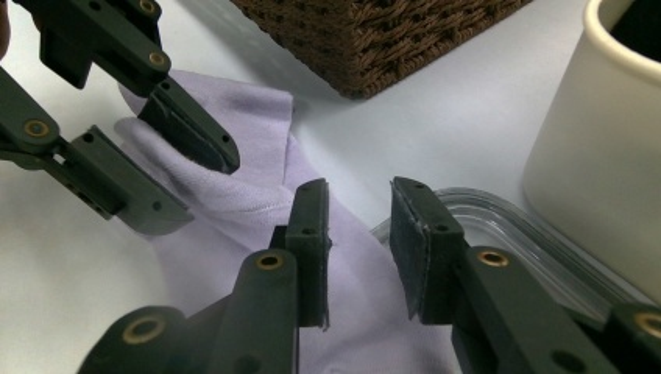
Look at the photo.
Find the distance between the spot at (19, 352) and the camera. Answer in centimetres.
approximately 13.2cm
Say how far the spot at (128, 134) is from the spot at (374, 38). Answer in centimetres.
approximately 11.8cm
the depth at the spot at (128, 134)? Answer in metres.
approximately 0.125m
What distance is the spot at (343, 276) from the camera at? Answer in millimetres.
approximately 112mm
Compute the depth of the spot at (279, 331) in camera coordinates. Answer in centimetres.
approximately 4.7cm
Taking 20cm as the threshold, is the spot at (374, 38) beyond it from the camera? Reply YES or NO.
NO
